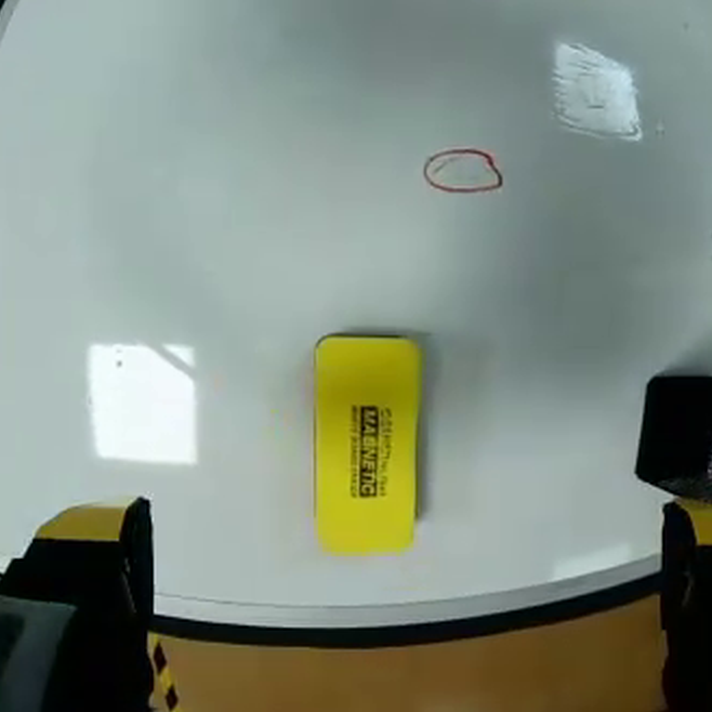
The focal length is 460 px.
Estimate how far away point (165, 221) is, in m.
0.216
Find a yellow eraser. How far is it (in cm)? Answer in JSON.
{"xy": [364, 375], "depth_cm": 20.9}
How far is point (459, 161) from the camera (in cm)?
24.6
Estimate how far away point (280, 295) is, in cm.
22.7
